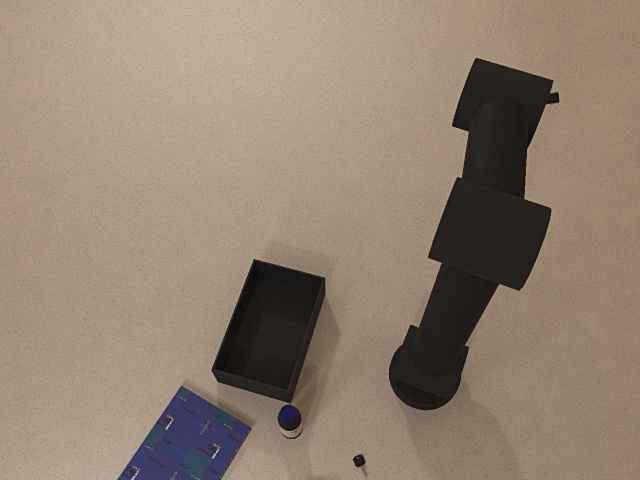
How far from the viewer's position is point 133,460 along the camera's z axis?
4.047 ft

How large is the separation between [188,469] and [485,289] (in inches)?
27.81

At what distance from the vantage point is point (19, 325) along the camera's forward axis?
1383 mm

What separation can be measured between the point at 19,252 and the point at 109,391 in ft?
1.351

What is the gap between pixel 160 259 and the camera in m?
1.456

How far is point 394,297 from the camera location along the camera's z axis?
4.612 feet

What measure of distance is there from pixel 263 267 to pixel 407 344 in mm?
361

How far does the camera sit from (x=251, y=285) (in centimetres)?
138.3

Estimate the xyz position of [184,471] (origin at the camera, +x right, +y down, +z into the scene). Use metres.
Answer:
(-0.258, 0.442, 1.223)

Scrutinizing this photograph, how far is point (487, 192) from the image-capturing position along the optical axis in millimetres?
774

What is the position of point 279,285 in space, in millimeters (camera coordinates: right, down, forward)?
(-90, 101, 1419)

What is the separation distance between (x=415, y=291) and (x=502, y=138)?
0.606 metres

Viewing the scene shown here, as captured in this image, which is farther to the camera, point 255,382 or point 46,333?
point 46,333

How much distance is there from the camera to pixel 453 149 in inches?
62.76

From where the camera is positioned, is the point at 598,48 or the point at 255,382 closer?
the point at 255,382

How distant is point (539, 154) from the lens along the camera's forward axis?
1.584 m

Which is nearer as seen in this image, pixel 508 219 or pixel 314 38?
pixel 508 219
